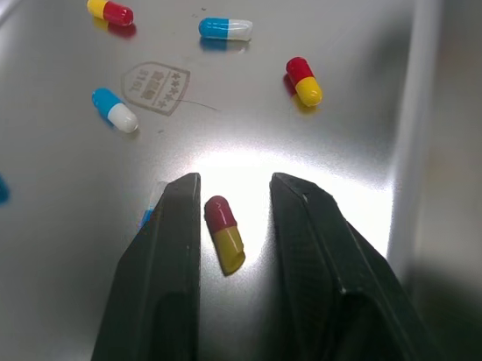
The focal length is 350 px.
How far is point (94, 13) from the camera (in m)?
0.14
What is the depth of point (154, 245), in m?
0.07
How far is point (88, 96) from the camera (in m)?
0.12
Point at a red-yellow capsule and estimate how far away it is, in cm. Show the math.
Position in the image: (225, 232)
Endpoints: (212, 196), (237, 270)
Span in the image = √((237 − 212)² + (270 − 196)²) = 78 px
Physical span ≈ 2.1 cm
Depth = focal length × physical span ÷ span in the image = 350 × 2.1 ÷ 78 = 9.4 cm
